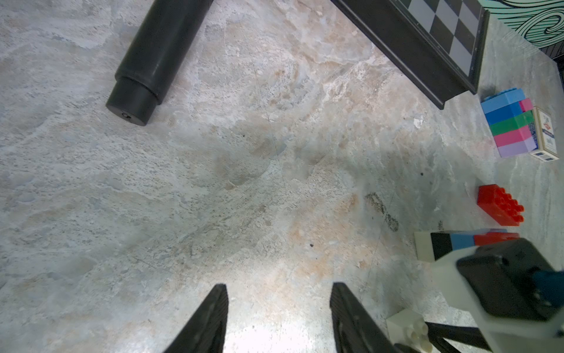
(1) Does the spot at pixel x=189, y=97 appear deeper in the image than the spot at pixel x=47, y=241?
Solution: yes
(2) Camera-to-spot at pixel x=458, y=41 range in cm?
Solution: 27.3
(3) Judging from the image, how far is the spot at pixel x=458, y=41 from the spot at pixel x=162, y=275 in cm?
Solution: 43.4
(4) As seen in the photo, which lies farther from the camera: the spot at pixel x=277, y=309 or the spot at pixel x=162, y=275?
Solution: spot at pixel x=277, y=309
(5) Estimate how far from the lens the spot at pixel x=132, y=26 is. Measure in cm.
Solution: 16.7
